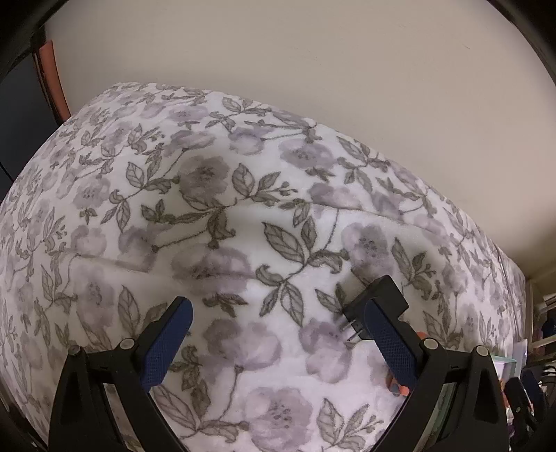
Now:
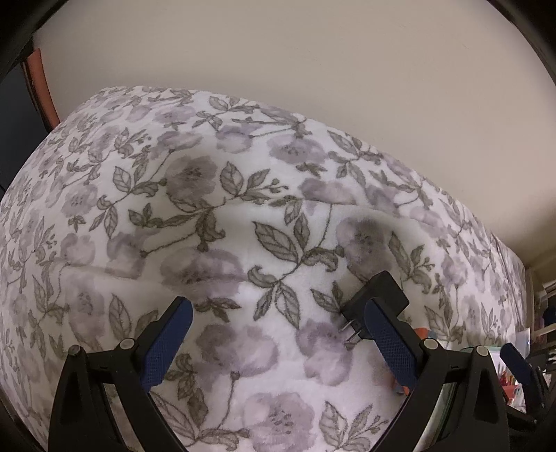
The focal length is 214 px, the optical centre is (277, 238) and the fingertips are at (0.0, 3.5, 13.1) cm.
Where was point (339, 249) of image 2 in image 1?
[344, 253]
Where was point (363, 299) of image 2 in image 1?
[364, 300]
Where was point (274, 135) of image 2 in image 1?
[285, 138]
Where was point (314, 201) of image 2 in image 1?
[322, 205]
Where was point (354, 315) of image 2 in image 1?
[355, 316]
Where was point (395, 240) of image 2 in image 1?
[398, 246]
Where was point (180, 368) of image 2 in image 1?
[186, 359]
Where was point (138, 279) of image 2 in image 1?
[149, 272]
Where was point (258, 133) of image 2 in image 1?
[270, 136]
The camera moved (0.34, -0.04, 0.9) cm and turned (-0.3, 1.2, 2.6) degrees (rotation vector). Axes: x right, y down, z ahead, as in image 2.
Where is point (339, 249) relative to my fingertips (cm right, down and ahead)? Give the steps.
Match in image 1: (344, 253)
Lens distortion: small
Without the rotation = (344, 253) rotated by (0.3, -1.2, -2.6) degrees = (340, 249)
Parallax in x = 340 - 339 = 1 px, too small to triangulate
Depth ≈ 20.9 cm
Right of the camera ≈ 6.3 cm
Down from the camera ≈ 1.1 cm
Offset = (right, down, depth) - fingertips = (6.3, 1.1, 20.9) - (0.0, 3.5, 13.1) = (6.3, -2.4, 7.8) cm
Is that point where the fingertips would close? no
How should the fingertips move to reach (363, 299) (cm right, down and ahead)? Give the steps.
Match in image 1: (364, 300)
Lens distortion: small
Without the rotation = (364, 300) rotated by (0.3, -1.2, -2.6) degrees = (361, 294)
Parallax in y = 294 - 299 = -5 px, too small to triangulate
Depth ≈ 16.4 cm
Right of the camera ≈ 7.3 cm
Down from the camera ≈ 5.1 cm
Offset = (right, down, depth) - fingertips = (7.3, 5.1, 16.4) - (0.0, 3.5, 13.1) = (7.3, 1.6, 3.3) cm
Is that point where the fingertips would close? no
